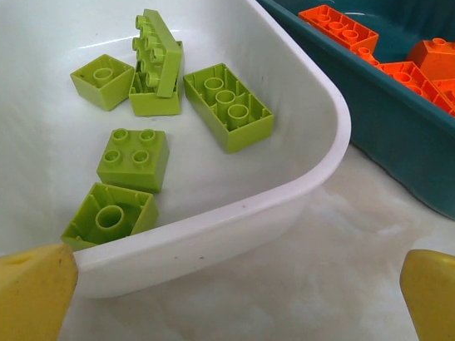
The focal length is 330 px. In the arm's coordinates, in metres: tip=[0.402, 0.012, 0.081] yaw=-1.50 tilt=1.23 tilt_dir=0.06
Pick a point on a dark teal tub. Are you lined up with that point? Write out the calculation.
Dark teal tub: pixel (408, 166)
Going straight down, the gripper lands at: (234, 331)
Offset right in the image ≈ 0.088 m
Offset up in the image ≈ 0.069 m
Image right, in the arm's axes = (cos(yaw), sin(yaw)) = (cos(-1.50), sin(-1.50)) = (0.071, -0.997)
Image up, in the arm's axes = (-sin(yaw), cos(yaw)) = (0.997, 0.071)
Move = offset right × image right + offset up × image up = 0.088 × (0.071, -0.997) + 0.069 × (0.997, 0.071) = (0.075, -0.083) m
Target = tip + move = (0.402, 0.012) + (0.075, -0.083) = (0.477, -0.071) m
Length of the move = √(0.075² + (-0.083)²) = 0.112 m
Lined up (within 0.02 m)? 0.112 ≥ 0.02, so no
